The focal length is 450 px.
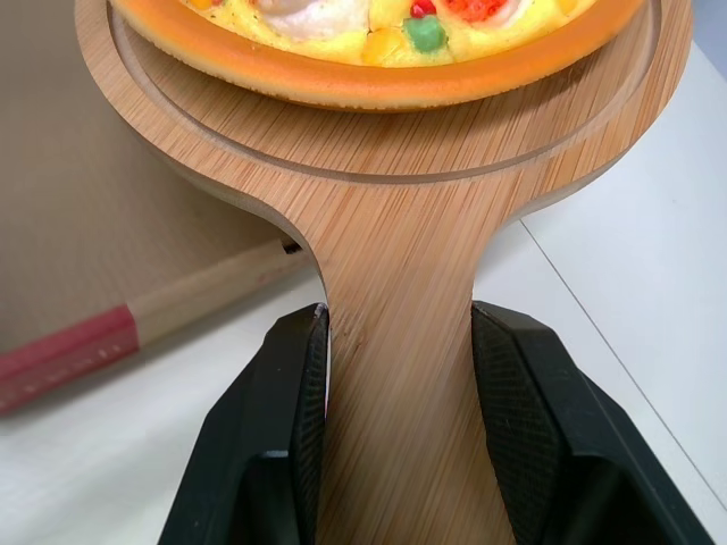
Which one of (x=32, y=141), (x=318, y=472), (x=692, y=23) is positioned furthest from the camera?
(x=32, y=141)

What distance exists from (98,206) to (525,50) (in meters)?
0.165

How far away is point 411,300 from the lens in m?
0.097

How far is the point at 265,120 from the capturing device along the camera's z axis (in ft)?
0.370

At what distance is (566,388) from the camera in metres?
0.064

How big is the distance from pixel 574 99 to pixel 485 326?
0.245 ft

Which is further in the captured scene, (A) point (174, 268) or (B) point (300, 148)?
(A) point (174, 268)

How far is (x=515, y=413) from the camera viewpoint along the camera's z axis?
7.1 centimetres

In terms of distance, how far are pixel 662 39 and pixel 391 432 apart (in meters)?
0.139

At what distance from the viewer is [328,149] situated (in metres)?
0.110

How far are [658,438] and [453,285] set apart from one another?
21.2cm

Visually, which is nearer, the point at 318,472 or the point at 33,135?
the point at 318,472

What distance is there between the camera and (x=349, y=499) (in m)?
0.081

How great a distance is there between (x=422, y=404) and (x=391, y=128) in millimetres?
67

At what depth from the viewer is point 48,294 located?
0.158 metres

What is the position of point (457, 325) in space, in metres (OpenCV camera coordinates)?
(0.020, 0.011, 0.095)

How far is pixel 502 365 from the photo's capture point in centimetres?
7.6

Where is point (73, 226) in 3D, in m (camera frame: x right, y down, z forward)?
(-0.113, -0.019, 0.172)

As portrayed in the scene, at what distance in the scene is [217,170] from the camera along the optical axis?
4.34 inches

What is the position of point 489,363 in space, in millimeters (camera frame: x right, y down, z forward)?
(23, 17, 83)

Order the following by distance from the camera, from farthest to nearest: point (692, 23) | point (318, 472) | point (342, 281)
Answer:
point (692, 23) → point (342, 281) → point (318, 472)

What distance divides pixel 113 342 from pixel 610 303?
254 mm

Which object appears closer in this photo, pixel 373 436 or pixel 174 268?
pixel 373 436
